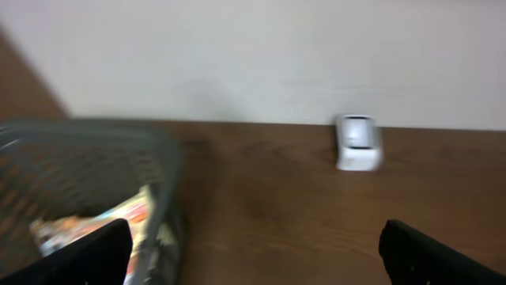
1. If the packet at pixel [136, 210] slid straight away from the gripper, which way would it move across this image, left or right?
A: left B: right
A
2. Relative to the gripper in the camera image, which side does the packet at pixel [136, 210] leave unoccupied, left or right?
A: right B: left
A
3. Compared with panning left, does panning the camera right carry more or less chance of the basket at pixel [103, 133] blocking the middle of the view?
A: more B: less
B
